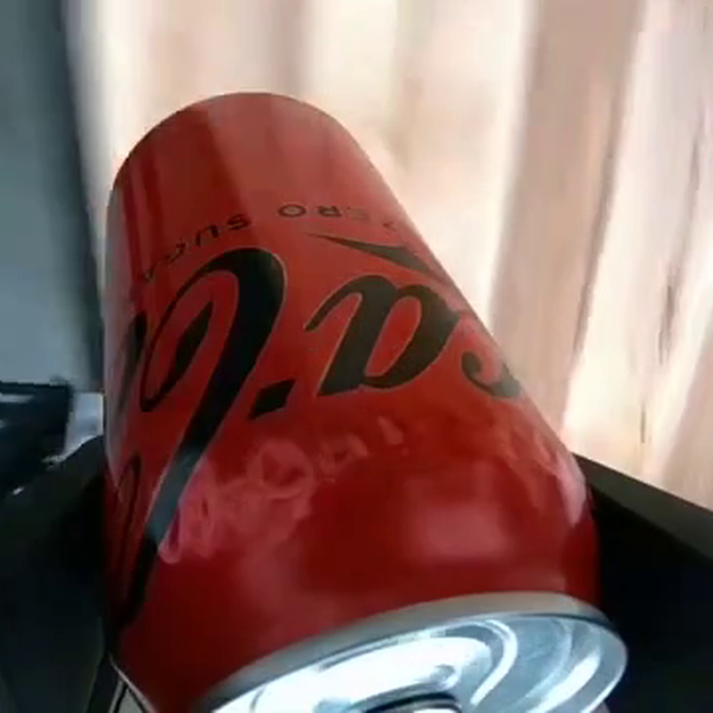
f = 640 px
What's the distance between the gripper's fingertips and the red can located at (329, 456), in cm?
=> 4.1
